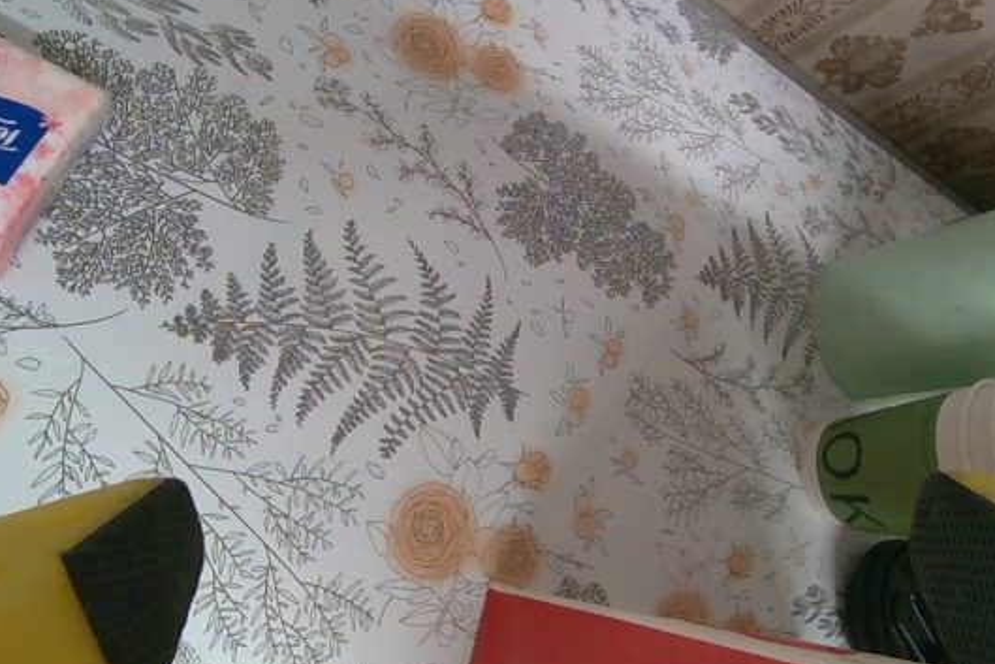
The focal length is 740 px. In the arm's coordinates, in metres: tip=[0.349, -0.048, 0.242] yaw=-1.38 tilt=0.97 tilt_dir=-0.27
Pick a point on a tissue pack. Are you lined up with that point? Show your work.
Tissue pack: pixel (14, 117)
Going straight down, the gripper lands at: (218, 528)
Error right in the image ≈ -0.092 m
Error up in the image ≈ 0.131 m
Image right, in the arm's axes = (cos(yaw), sin(yaw)) = (cos(-1.38), sin(-1.38)) = (0.190, -0.982)
Image up, in the arm's axes = (-sin(yaw), cos(yaw)) = (0.982, 0.190)
Move = error right × image right + error up × image up = -0.092 × (0.190, -0.982) + 0.131 × (0.982, 0.190) = (0.111, 0.115) m
Target = tip + move = (0.349, -0.048) + (0.111, 0.115) = (0.460, 0.067) m
Distance to move = √(0.111² + 0.115²) = 0.160 m
Lined up (within 0.02 m)? 0.160 ≥ 0.02, so no
